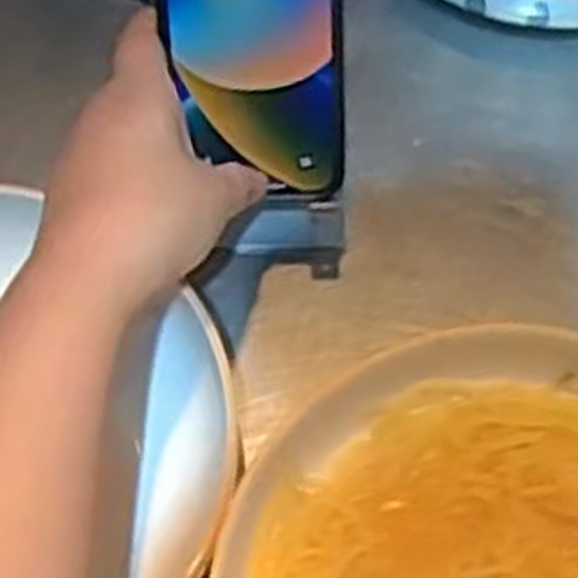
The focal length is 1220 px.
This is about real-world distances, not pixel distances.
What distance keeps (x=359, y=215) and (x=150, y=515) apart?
0.178 m

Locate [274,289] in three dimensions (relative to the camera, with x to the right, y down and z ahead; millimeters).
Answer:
(-7, 0, 581)

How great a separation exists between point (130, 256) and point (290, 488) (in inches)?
4.99

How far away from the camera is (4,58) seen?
674 millimetres

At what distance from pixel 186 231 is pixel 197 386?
0.350 ft

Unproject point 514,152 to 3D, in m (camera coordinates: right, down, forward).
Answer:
(0.114, -0.069, 0.618)

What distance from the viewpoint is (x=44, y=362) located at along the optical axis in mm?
399

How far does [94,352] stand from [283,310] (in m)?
0.174

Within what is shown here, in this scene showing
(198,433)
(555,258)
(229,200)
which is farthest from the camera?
(555,258)

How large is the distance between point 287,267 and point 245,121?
0.091 metres

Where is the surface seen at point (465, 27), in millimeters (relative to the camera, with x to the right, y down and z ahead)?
(95, -140, 660)

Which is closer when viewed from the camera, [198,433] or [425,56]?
[198,433]

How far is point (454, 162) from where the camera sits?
0.606 m

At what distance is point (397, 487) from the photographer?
51.0 cm

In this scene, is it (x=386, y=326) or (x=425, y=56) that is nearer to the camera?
(x=386, y=326)

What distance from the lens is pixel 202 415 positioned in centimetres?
53.4

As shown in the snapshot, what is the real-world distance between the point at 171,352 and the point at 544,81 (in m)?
0.257

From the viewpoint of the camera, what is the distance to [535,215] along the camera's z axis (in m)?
0.595

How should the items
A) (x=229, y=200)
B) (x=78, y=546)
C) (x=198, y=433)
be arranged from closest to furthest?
1. (x=78, y=546)
2. (x=229, y=200)
3. (x=198, y=433)

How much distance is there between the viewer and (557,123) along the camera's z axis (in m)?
0.631

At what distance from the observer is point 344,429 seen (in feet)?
1.701

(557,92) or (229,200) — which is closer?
(229,200)

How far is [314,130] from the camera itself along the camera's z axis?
52.2 cm
